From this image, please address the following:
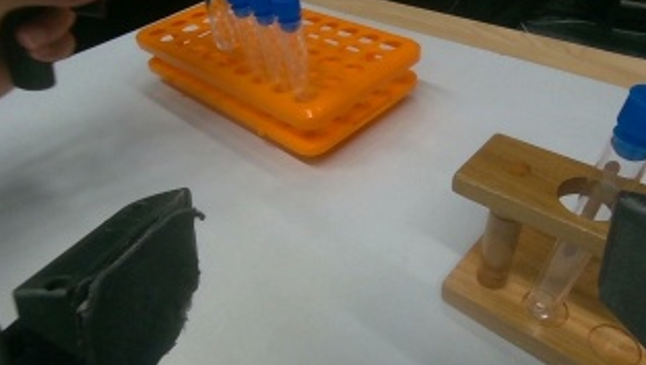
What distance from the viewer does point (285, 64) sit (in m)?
0.285

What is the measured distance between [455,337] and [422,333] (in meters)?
0.016

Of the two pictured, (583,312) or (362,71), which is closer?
(583,312)

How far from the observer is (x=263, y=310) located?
23.6 cm

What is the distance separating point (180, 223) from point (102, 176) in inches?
11.71

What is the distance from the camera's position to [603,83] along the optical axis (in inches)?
13.69

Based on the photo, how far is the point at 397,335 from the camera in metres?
0.214

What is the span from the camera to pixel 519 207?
0.504ft

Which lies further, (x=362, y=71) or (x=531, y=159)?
(x=362, y=71)

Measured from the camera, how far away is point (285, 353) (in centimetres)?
21.6

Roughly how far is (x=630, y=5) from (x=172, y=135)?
213.4 centimetres

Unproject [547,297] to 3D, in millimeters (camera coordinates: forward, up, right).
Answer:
(183, -49, 95)

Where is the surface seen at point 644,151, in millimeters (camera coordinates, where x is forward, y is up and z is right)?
(128, 9, 97)

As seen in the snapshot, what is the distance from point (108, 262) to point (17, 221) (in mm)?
309

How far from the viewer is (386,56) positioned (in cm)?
32.6

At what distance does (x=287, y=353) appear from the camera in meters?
0.216

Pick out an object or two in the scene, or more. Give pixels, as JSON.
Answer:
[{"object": "wooden rack", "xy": [576, 287]}]

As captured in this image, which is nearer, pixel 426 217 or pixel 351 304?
pixel 351 304
